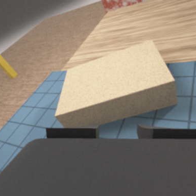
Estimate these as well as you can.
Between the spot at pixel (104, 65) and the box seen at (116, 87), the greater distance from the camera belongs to the spot at pixel (104, 65).
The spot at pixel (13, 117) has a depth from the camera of 16.4 in.
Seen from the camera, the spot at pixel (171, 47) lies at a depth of 14.3 in.
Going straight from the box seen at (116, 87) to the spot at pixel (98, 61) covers 4.2 in.
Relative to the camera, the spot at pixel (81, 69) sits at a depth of 13.7 in.
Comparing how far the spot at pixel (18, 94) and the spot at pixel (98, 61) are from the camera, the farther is the spot at pixel (18, 94).
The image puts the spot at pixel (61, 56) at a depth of 109.9 in.
